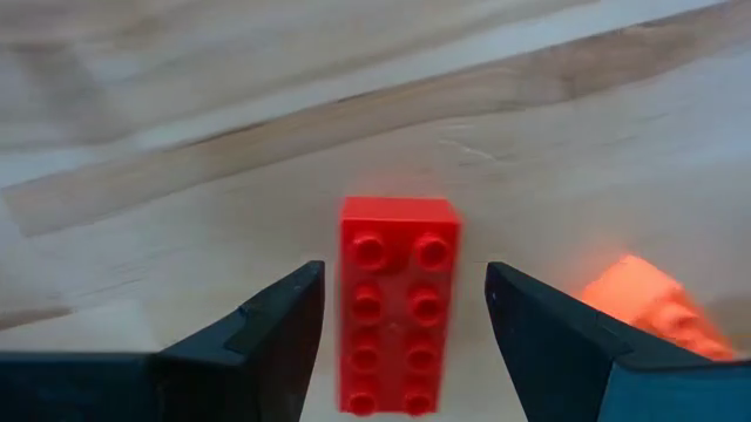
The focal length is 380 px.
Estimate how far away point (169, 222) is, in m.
0.117
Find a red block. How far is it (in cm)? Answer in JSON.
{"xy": [400, 230], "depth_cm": 9.3}
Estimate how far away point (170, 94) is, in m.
0.104
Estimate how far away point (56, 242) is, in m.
0.118
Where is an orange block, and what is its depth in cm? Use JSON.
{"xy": [635, 292], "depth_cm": 11.3}
